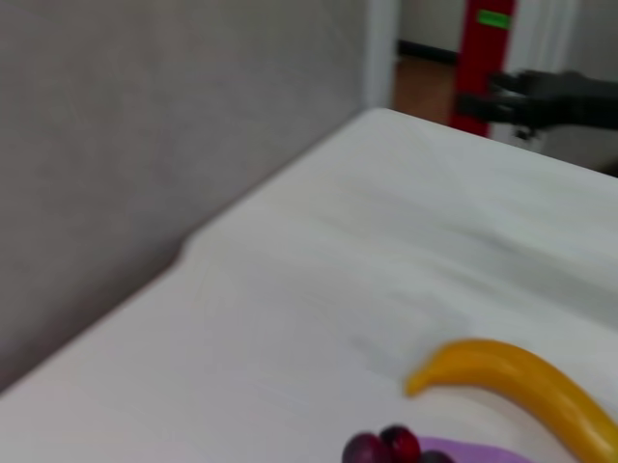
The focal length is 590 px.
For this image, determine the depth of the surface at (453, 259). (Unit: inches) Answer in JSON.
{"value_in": 24.6}
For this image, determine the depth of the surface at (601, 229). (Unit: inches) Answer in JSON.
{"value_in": 25.7}
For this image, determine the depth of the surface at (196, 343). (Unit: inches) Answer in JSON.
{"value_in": 21.9}
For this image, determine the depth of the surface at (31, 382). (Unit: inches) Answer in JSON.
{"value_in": 20.9}
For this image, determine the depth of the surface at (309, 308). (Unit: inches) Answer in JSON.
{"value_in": 23.0}
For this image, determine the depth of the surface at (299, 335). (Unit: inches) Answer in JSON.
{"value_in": 21.9}
